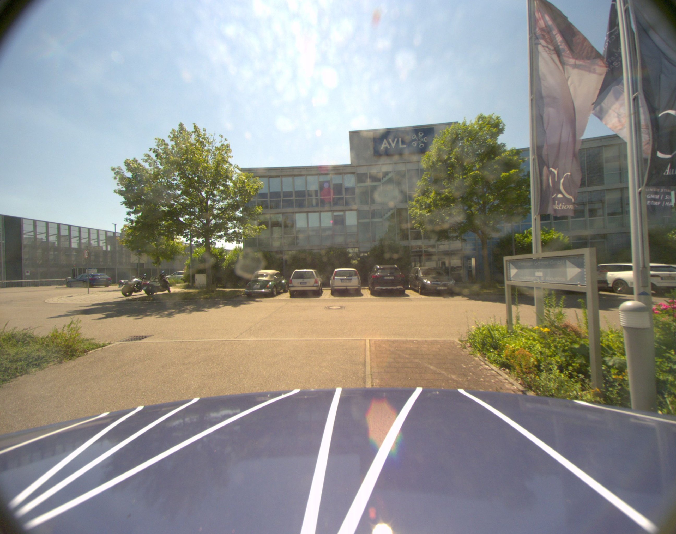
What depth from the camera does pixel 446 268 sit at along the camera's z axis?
26417mm

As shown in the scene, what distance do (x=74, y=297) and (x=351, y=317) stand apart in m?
18.4

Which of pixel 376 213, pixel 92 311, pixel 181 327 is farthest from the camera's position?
pixel 376 213

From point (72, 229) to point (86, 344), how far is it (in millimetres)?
46882

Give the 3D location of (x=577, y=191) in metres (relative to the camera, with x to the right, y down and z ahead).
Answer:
(4.12, -1.35, 4.10)

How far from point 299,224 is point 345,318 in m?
16.5

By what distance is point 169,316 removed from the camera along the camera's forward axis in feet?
28.9

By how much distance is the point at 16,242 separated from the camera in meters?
30.1

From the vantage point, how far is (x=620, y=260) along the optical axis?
16.7 m

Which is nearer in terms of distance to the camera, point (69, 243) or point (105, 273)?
point (105, 273)

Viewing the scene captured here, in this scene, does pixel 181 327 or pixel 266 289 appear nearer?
pixel 181 327

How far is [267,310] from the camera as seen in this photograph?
31.9 feet

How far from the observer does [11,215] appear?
2969cm

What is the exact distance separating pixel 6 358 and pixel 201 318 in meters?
4.48

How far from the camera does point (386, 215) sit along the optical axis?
2277 centimetres

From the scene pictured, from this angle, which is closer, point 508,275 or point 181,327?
point 508,275

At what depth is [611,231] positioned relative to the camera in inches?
762

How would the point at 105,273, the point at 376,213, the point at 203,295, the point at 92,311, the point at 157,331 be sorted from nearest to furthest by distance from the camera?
the point at 157,331, the point at 92,311, the point at 203,295, the point at 376,213, the point at 105,273

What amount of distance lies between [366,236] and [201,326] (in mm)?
20248

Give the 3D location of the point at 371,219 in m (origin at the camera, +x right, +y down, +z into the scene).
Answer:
(3.11, -4.77, 22.83)

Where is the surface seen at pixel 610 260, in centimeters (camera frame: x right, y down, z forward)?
(1946, -65, 1704)

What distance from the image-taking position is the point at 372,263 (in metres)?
19.0

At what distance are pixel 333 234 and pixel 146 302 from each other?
15026 millimetres
